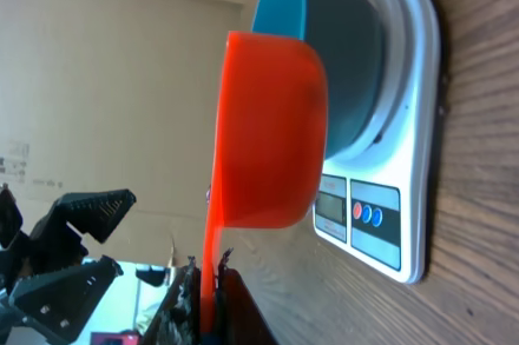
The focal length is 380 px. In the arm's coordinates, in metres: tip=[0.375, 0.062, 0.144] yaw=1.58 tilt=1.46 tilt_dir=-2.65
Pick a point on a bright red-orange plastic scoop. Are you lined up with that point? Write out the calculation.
Bright red-orange plastic scoop: pixel (273, 91)
Spot straight below the gripper: right of the image
Offset right in the image: about 0.032 m, ignoring height (the point only appears left of the landing spot because of the viewpoint)
Offset up in the image: about 0.038 m
Image right, in the arm's axes = (cos(yaw), sin(yaw)) = (cos(1.58), sin(1.58)) = (-0.009, 1.000)
Image up, in the arm's axes = (-sin(yaw), cos(yaw)) = (-1.000, -0.009)
Move = offset right * image right + offset up * image up = 0.032 * (-0.009, 1.000) + 0.038 * (-1.000, -0.009) = (-0.038, 0.032) m
Goal = tip + move = (0.375, 0.062) + (-0.038, 0.032) = (0.337, 0.094) m
Distance to move = sqrt((-0.038)^2 + 0.032^2) = 0.050 m
Lined up (within 0.02 m)? 0.050 >= 0.02, so no
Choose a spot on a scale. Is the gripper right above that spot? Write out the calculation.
Scale: pixel (369, 206)
Spot straight below the gripper: right of the image
Offset right in the image: about -0.125 m
Offset up in the image: about 0.108 m
Image right, in the arm's axes = (cos(yaw), sin(yaw)) = (cos(1.58), sin(1.58)) = (-0.009, 1.000)
Image up, in the arm's axes = (-sin(yaw), cos(yaw)) = (-1.000, -0.009)
Move = offset right * image right + offset up * image up = -0.125 * (-0.009, 1.000) + 0.108 * (-1.000, -0.009) = (-0.107, -0.126) m
Goal = tip + move = (0.375, 0.062) + (-0.107, -0.126) = (0.268, -0.064) m
Distance to move = sqrt((-0.107)^2 + (-0.126)^2) = 0.165 m
Lined up (within 0.02 m)? 0.165 >= 0.02, so no
